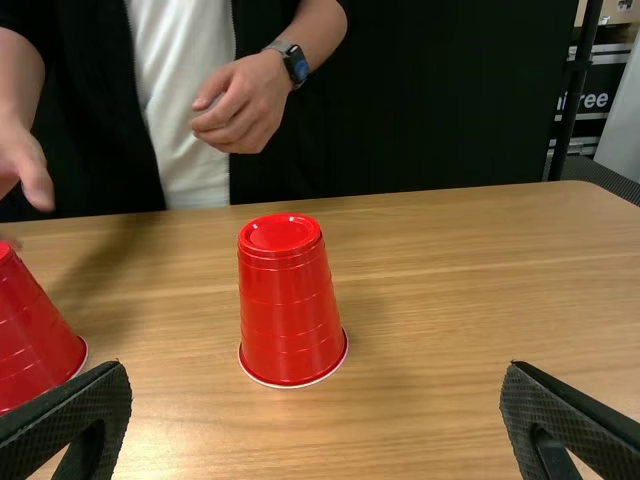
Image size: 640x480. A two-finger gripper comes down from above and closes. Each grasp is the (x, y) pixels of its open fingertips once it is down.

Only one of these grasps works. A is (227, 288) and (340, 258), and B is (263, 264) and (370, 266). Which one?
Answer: A

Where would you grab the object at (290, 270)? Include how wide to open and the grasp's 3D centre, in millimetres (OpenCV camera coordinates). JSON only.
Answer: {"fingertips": [[223, 278], [341, 263]], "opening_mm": 87, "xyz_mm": [-22, 22, 286]}

